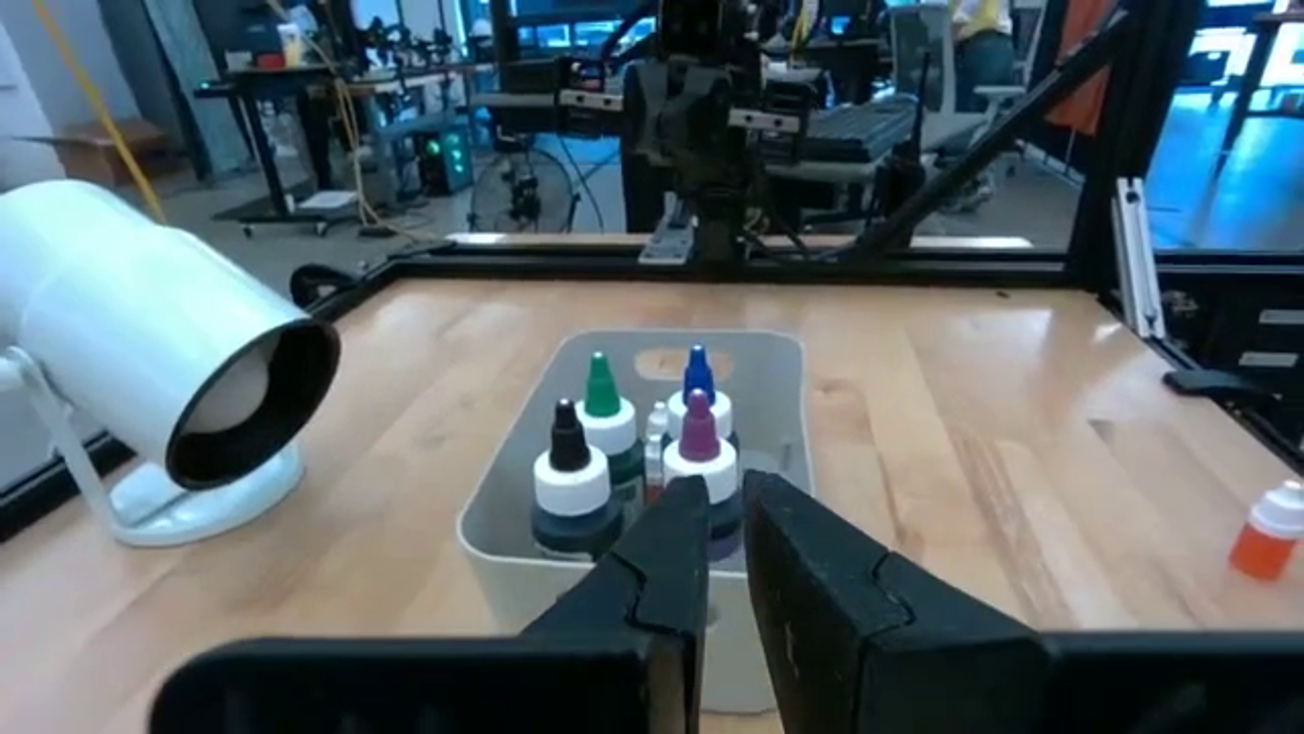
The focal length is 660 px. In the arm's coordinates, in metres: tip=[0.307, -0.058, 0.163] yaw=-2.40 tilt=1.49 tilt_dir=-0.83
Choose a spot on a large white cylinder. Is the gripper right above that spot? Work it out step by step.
Large white cylinder: at (137, 317)
Where the gripper would land: below the picture
Error right in the picture ≈ -0.260 m
Error up in the picture ≈ 0.203 m
Picture right, in the arm's axes = (cos(yaw), sin(yaw)) = (cos(-2.40), sin(-2.40)) = (-0.737, -0.675)
Picture up, in the arm's axes = (-sin(yaw), cos(yaw)) = (0.675, -0.737)
Move = error right · picture right + error up · picture up = -0.260 · (-0.737, -0.675) + 0.203 · (0.675, -0.737) = (0.329, 0.026) m
Target = tip + move = (0.307, -0.058) + (0.329, 0.026) = (0.636, -0.032) m
Distance to move = √(0.329² + 0.026²) = 0.330 m
Lined up (within 0.02 m)? 0.330 ≥ 0.02, so no
